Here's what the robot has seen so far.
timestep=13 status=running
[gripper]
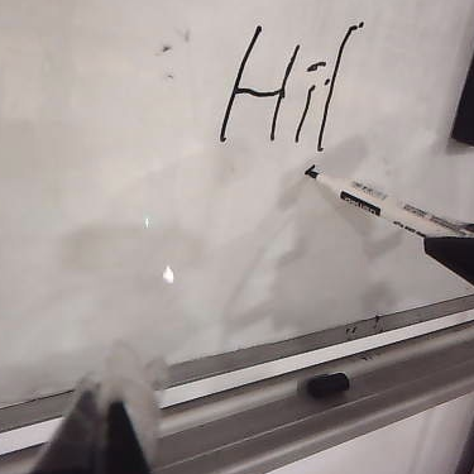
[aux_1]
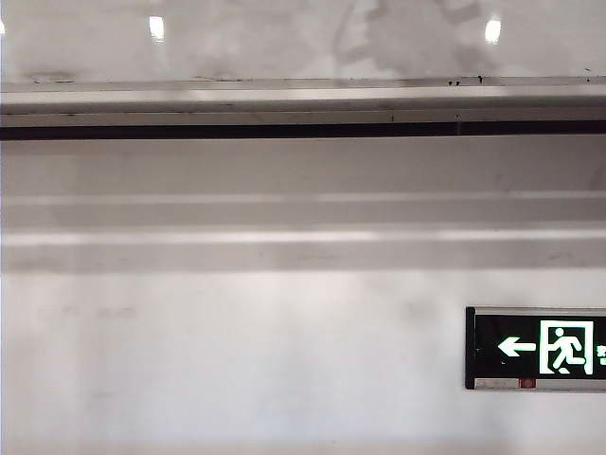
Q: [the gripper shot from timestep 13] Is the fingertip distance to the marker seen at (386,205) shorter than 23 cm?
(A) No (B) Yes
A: (A) No
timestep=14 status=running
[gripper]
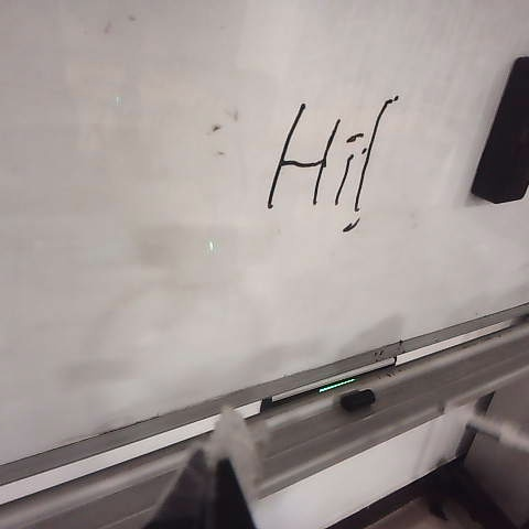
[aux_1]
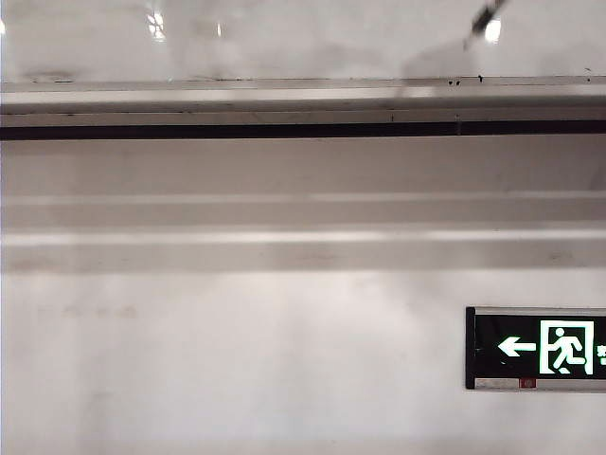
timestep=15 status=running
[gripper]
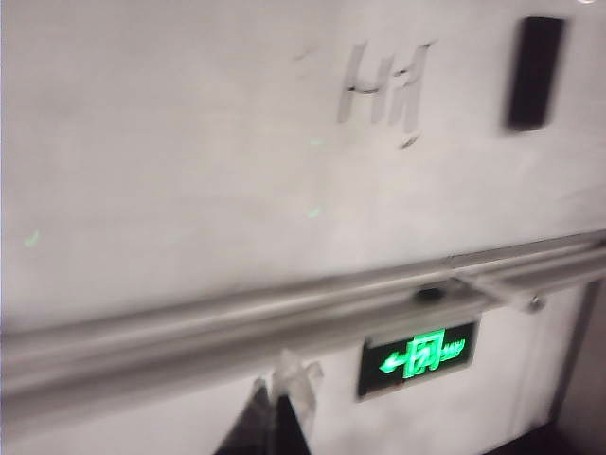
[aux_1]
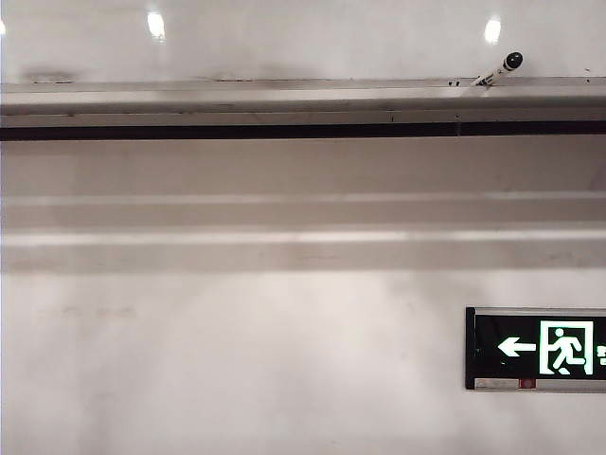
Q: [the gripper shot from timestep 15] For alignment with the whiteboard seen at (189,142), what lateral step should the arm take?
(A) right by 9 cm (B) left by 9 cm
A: (B) left by 9 cm
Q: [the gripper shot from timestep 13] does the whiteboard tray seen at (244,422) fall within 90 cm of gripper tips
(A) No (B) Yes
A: (B) Yes
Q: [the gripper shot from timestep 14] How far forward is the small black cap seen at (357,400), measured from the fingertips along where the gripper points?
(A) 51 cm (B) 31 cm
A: (B) 31 cm
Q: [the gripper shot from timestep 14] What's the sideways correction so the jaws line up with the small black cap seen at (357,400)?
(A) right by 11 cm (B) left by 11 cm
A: (A) right by 11 cm
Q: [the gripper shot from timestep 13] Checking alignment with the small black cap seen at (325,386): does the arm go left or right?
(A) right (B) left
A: (A) right
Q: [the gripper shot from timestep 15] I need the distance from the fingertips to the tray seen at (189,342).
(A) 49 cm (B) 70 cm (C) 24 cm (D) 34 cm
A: (D) 34 cm
